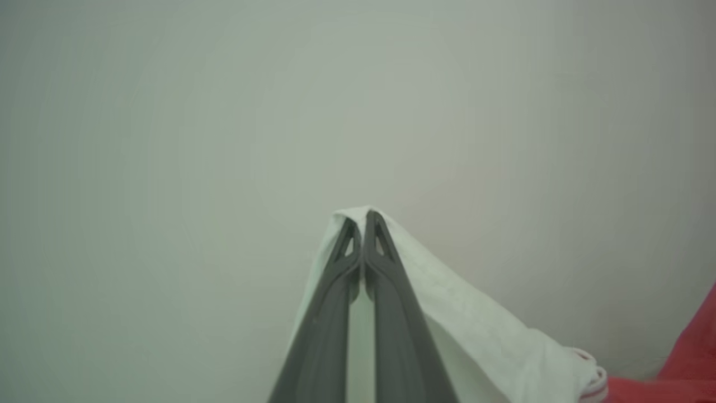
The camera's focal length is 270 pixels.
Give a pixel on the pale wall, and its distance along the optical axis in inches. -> <224, 112>, 12.9 in
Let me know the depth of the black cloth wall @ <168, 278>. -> I can't tell, because I don't see any black cloth wall.
